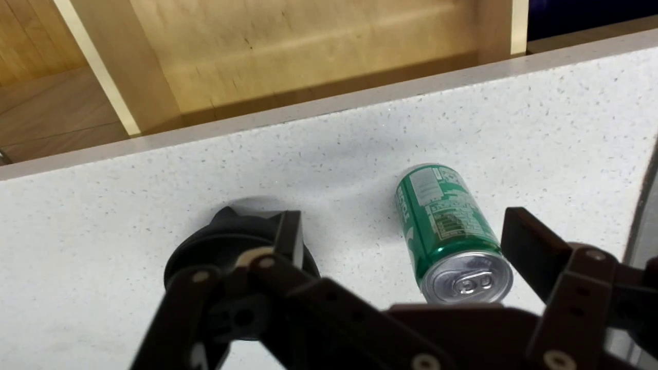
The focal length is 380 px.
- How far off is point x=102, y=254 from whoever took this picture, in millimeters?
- 357 mm
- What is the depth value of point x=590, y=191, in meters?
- 0.311 m
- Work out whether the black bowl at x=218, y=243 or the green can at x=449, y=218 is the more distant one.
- The black bowl
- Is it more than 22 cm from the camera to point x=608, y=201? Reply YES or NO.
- YES
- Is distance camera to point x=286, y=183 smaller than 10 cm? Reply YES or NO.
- NO
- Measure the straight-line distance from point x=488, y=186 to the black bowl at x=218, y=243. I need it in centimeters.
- 21.8 cm
